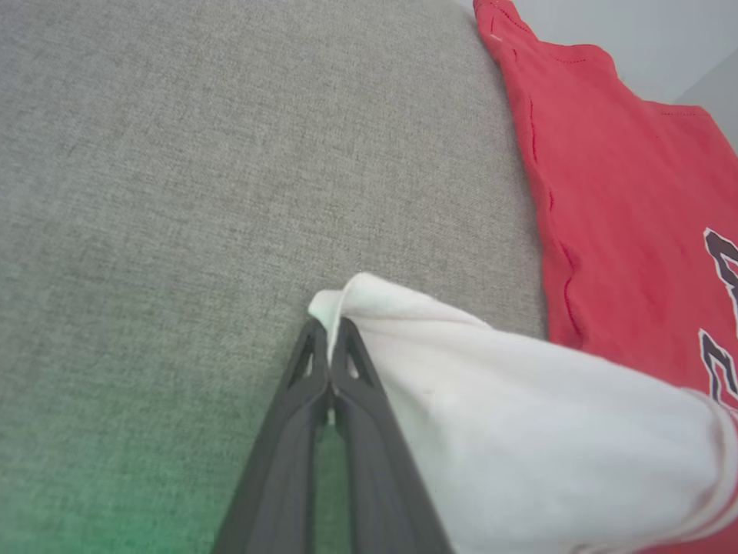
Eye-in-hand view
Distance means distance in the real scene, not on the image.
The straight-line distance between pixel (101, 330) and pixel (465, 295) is 0.11 m.
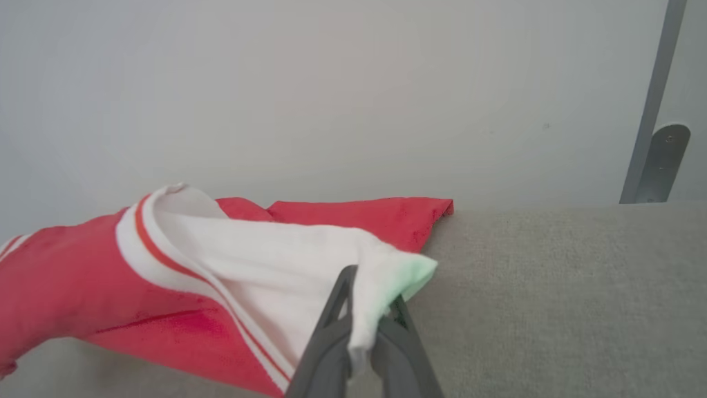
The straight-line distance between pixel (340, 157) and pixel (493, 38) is 0.28 m.
